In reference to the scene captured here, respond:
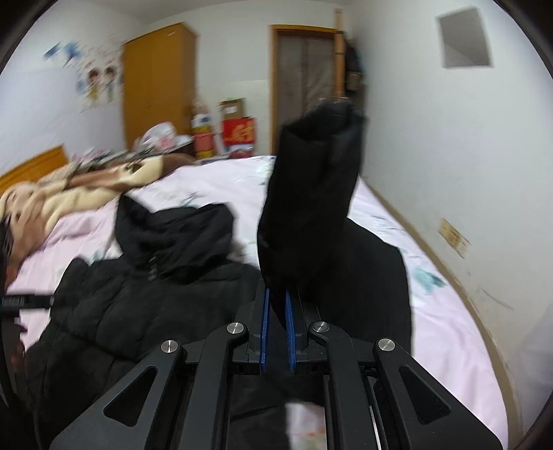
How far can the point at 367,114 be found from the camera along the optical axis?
5.711 feet

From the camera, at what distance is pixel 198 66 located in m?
1.90

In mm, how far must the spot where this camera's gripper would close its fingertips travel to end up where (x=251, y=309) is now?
45

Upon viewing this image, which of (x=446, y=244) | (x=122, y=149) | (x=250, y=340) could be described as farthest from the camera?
(x=122, y=149)

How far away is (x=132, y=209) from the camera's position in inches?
15.69

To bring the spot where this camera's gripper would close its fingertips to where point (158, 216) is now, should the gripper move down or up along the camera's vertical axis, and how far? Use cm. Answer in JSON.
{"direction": "up", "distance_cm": 7.3}

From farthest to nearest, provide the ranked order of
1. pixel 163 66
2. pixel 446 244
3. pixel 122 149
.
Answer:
pixel 122 149 > pixel 163 66 > pixel 446 244

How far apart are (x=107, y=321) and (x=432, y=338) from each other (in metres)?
0.50

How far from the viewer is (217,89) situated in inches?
82.25

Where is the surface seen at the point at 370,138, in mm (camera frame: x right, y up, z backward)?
(926, 916, -1772)

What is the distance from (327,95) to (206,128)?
1646 mm

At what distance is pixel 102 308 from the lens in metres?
0.27

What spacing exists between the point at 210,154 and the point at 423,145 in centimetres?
214.2

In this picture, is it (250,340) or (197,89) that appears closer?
(250,340)

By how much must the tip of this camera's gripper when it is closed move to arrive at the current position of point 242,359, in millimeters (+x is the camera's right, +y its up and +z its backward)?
(-12, -6, 68)

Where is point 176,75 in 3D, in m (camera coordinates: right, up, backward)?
(-1.029, 1.626, -1.571)

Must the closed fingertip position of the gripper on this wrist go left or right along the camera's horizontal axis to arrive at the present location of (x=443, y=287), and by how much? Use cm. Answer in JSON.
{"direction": "right", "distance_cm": 28.6}

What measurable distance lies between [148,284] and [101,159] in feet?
5.27

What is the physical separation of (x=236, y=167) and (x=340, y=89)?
1.36 m

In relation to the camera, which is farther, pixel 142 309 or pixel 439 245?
pixel 439 245

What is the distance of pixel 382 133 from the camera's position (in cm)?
151.1

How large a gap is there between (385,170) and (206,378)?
1864 mm

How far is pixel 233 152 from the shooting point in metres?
2.38

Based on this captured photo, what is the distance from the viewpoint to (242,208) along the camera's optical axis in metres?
0.59

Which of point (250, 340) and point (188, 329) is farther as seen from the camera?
point (188, 329)

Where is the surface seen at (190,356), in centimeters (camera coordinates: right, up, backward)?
(-3.0, -4.3, -6.1)

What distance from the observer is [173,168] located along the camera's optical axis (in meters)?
0.97
